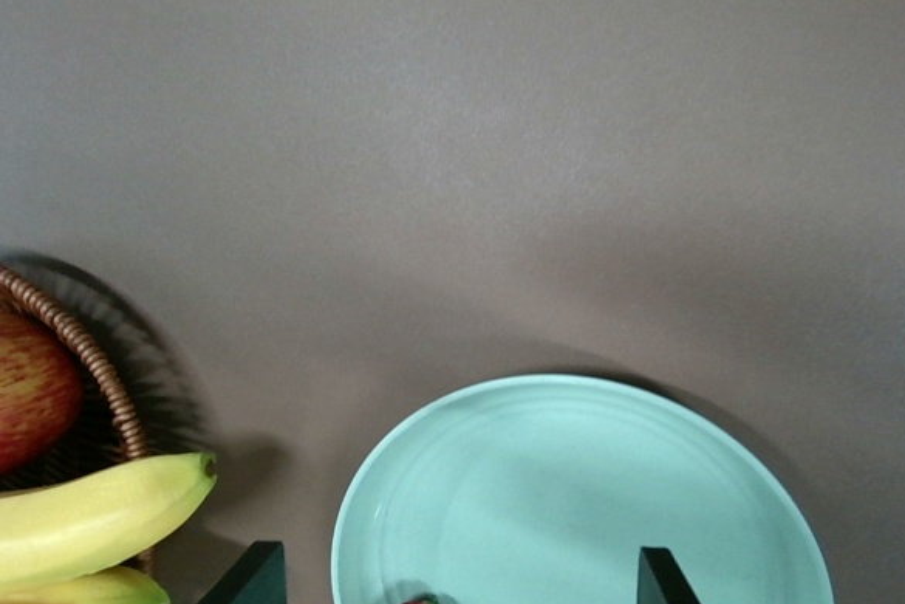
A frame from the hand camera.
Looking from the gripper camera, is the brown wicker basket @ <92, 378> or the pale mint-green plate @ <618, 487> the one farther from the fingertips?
brown wicker basket
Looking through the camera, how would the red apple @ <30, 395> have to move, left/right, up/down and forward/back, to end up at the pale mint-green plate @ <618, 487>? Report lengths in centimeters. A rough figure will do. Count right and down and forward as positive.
24, 4, 0
